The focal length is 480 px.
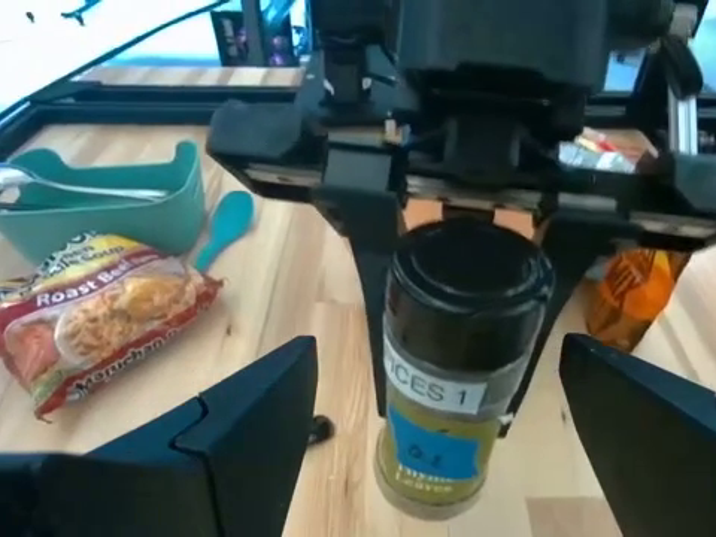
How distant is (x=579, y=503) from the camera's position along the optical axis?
9.81 inches

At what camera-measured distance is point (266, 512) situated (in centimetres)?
7.8

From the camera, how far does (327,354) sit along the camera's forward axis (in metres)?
0.335

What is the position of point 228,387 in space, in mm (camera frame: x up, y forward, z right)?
(-19, 80, -21)

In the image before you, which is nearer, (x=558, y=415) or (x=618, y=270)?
(x=558, y=415)

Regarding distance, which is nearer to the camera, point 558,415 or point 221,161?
point 221,161

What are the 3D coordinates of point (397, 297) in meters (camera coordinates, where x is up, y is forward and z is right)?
(-0.008, 0.125, 0.010)

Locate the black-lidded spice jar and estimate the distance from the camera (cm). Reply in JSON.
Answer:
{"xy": [461, 366], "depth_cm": 12.0}

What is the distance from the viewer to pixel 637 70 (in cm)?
56.4

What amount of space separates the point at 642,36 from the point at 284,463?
0.118 meters

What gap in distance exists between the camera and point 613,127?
566 mm

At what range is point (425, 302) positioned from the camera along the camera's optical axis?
0.116m

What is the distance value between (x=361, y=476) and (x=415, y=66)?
22.9cm

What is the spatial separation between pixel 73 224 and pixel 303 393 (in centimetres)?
34.6

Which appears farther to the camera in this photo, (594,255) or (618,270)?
(618,270)

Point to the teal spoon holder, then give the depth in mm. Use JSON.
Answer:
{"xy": [109, 179], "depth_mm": 456}

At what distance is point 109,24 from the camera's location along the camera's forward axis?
3912 millimetres

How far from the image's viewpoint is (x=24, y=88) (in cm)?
301.4

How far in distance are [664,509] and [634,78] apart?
0.639 meters
